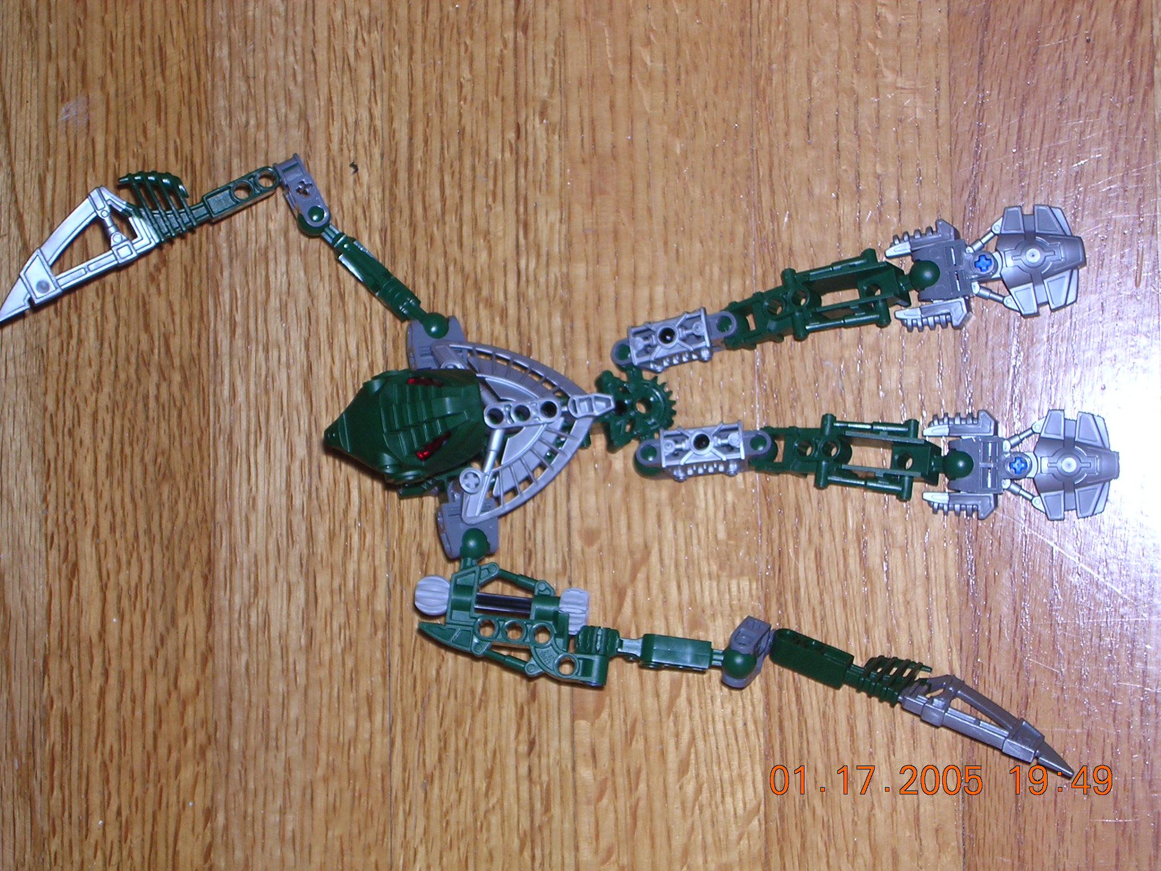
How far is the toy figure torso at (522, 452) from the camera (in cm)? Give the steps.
Edges: (451, 316), (451, 558)
True size ≈ 7.0 cm
Size in pixels = 558 − 316 = 242 px
Focal length ≈ 2420 px
Distance from the camera = focal length × true size / size in pixels = 2420 × 7.0 / 242 = 70.0 cm
